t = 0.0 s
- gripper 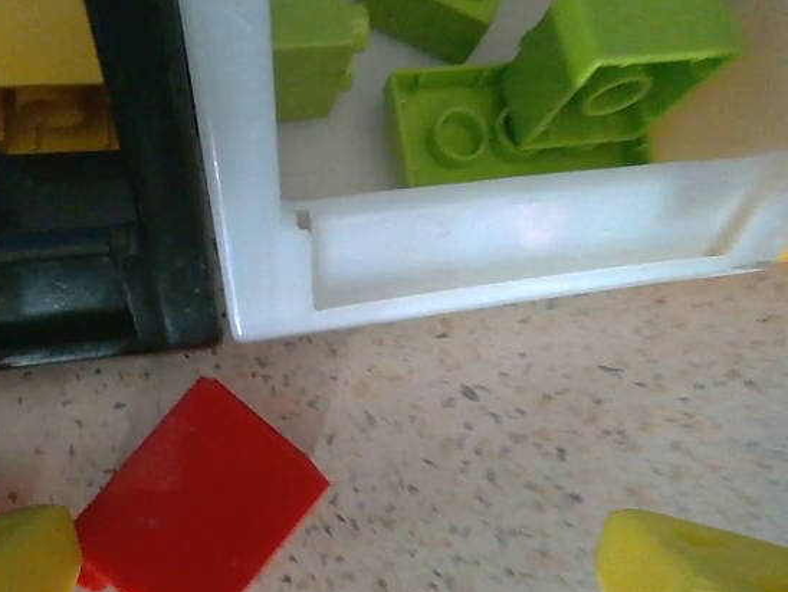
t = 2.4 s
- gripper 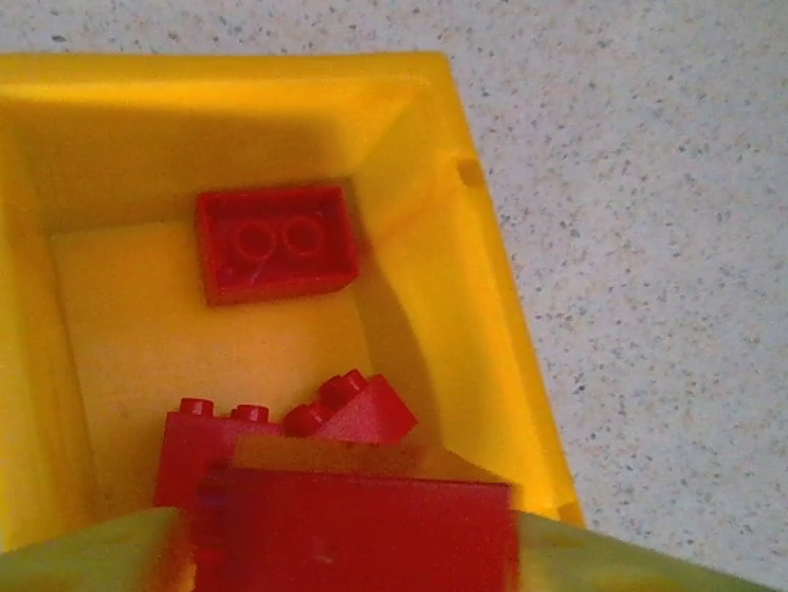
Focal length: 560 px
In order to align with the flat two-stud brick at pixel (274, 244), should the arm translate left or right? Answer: Left
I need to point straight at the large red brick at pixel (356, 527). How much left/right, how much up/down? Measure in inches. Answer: 0.1 inches to the right, 0.6 inches up
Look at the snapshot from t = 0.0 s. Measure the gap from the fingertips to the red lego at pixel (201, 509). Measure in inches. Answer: Approximately 1.0 inches
